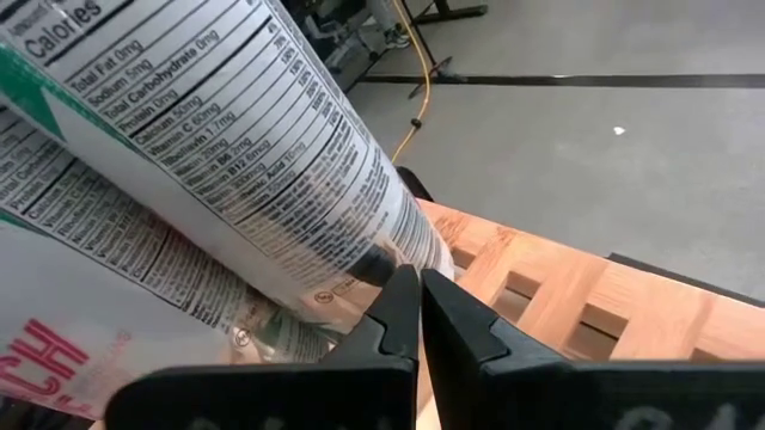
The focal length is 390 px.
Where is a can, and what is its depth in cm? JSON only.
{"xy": [182, 90], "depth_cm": 6.9}
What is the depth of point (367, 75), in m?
3.063
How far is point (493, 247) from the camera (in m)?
0.144
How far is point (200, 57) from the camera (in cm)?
6.8
